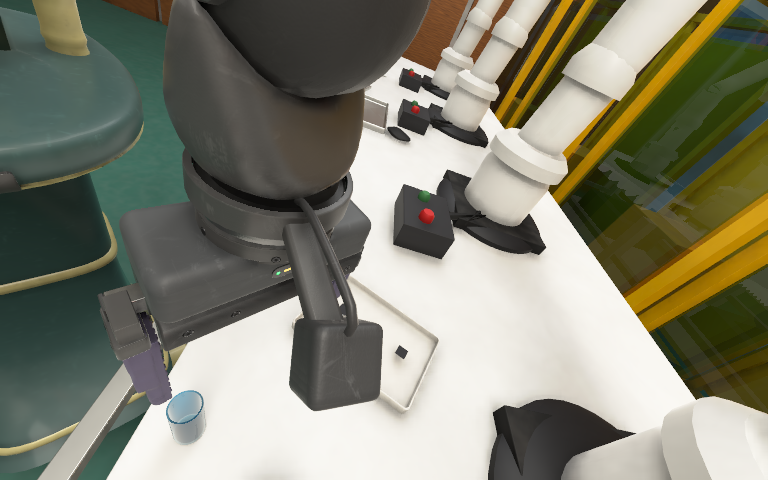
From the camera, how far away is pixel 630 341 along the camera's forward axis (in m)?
0.78

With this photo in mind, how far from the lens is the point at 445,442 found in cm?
43.8

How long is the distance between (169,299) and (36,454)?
0.94 meters

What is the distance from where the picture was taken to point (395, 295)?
609 mm

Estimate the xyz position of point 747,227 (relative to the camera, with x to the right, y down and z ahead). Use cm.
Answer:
(127.9, -4.4, 105.5)

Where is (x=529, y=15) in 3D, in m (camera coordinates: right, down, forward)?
(0.608, -0.938, 1.252)

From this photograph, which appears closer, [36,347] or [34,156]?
[34,156]

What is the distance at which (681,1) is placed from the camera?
0.60 meters

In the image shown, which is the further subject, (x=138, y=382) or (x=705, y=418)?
(x=705, y=418)

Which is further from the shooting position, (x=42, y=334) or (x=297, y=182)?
(x=42, y=334)

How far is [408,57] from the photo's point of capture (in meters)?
3.43

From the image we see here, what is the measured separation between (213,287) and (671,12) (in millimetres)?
945

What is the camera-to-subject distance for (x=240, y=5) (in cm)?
6.7

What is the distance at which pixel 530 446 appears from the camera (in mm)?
441

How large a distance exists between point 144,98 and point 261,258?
284.5cm

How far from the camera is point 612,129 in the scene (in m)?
1.74

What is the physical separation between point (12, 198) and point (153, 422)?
1.449ft

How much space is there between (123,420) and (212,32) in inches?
39.45

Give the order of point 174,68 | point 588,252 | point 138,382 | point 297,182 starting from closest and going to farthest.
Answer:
point 174,68
point 297,182
point 138,382
point 588,252

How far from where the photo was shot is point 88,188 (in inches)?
21.82

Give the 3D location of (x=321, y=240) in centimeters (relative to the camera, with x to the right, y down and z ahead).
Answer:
(-2.0, 0.0, 9.6)

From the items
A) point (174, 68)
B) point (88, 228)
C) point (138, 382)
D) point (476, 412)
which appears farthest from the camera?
point (88, 228)

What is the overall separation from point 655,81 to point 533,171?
1.43 metres
